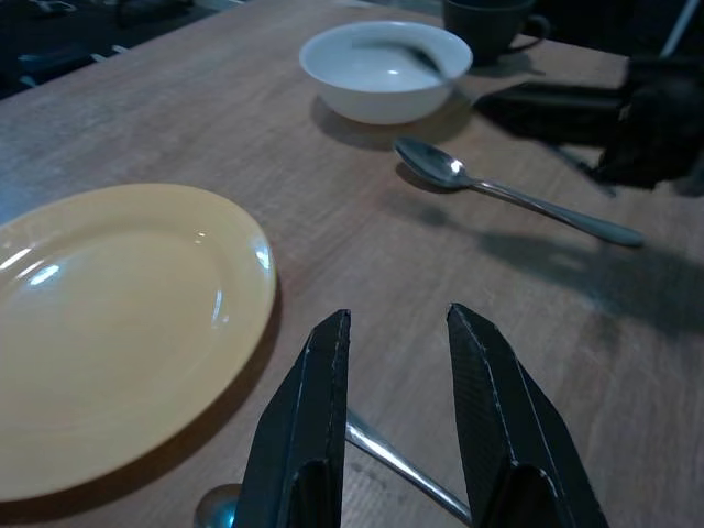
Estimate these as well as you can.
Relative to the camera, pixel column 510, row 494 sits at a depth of 6.7 cm.
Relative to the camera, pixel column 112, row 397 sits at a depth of 21.0 cm.
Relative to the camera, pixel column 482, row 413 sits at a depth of 7.9 cm.
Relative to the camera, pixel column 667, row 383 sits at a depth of 22.0 cm.
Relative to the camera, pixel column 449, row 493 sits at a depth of 18.8 cm.
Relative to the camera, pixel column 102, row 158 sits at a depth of 37.0 cm.
